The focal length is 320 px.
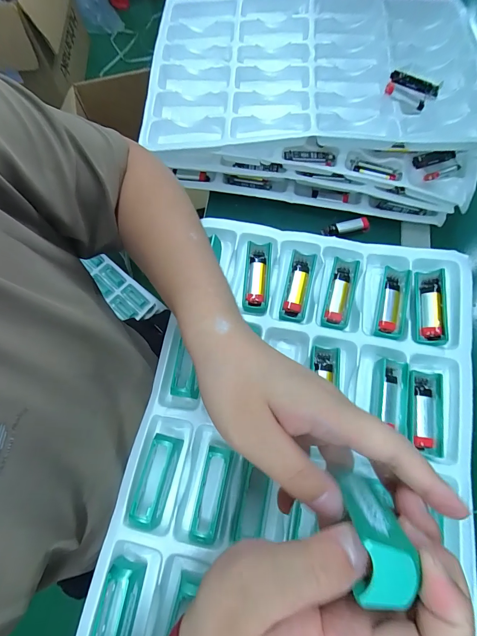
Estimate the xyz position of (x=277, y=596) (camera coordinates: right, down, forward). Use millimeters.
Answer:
(17, 124, 135)

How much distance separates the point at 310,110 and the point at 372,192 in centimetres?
13.9

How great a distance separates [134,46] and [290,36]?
193.5 centimetres

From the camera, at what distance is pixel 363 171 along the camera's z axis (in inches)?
18.13

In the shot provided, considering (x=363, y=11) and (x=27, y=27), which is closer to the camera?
(x=363, y=11)

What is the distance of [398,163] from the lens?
46.5 cm

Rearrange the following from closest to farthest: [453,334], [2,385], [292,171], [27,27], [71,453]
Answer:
1. [2,385]
2. [71,453]
3. [453,334]
4. [292,171]
5. [27,27]

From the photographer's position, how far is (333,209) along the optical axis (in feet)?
1.639

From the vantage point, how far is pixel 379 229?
1.633 ft

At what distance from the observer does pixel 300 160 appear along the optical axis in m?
0.465

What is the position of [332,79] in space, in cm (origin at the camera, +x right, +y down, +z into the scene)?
(13.6, -34.4, 49.4)

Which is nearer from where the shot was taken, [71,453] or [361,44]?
[71,453]

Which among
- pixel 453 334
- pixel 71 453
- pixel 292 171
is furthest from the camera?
pixel 292 171

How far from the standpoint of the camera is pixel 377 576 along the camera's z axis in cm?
12.8

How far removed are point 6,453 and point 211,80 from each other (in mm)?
543

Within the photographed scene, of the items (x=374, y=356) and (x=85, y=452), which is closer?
(x=85, y=452)

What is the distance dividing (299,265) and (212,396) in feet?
0.734

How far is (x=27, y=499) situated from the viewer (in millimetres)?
216

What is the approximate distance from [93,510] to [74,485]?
0.239ft

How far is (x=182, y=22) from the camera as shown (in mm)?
553

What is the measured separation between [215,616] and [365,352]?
0.267 meters

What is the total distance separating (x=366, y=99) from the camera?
1.559 feet

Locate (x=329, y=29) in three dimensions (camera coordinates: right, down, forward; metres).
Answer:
(0.140, -0.444, 0.530)
